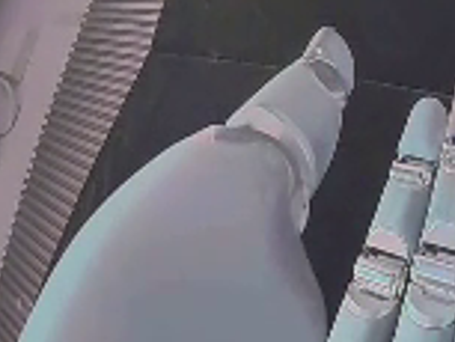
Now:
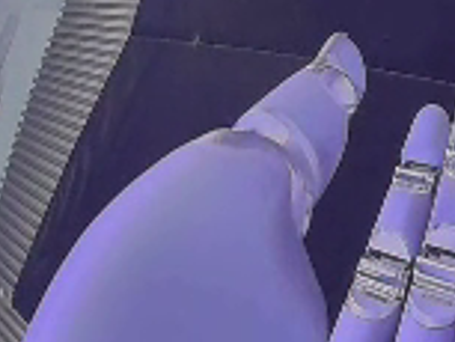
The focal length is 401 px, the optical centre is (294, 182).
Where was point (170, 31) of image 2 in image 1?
[190, 47]
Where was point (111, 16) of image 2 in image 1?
[130, 31]
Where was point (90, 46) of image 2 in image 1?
[109, 60]
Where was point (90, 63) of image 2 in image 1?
[109, 78]
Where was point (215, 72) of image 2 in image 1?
[235, 89]
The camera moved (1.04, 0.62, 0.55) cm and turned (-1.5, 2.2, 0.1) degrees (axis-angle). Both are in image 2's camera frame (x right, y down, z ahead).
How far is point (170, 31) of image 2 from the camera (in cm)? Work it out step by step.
Same point in image 1: (190, 47)
Lens distortion: too large to triangulate
Estimated depth ≈ 97.3 cm
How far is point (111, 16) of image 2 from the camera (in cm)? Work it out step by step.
Same point in image 1: (130, 31)
Lens distortion: too large to triangulate
Estimated depth ≈ 110.6 cm
